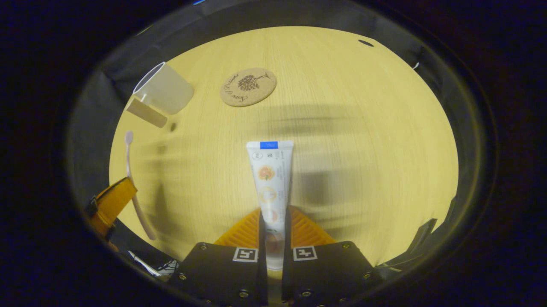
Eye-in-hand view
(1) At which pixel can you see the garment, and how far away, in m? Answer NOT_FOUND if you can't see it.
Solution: NOT_FOUND
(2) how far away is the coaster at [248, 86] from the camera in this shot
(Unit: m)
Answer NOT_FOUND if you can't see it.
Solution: 0.183 meters.
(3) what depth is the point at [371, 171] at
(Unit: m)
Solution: 0.133 meters.
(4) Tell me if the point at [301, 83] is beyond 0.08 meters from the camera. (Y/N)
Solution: Y.
